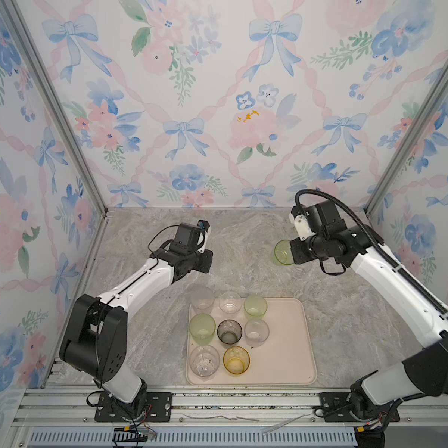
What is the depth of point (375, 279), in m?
0.513
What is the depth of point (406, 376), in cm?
49.4
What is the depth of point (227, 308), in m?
0.945
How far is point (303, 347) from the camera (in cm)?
85.5
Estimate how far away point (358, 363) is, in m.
0.836
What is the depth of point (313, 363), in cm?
82.4
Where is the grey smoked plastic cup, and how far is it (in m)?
(229, 331), 0.878 m
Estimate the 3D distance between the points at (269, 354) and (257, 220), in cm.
57.0
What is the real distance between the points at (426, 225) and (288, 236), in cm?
47.1
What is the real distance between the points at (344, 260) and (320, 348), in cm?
43.6
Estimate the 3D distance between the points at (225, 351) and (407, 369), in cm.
43.6
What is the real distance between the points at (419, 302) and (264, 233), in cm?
73.6
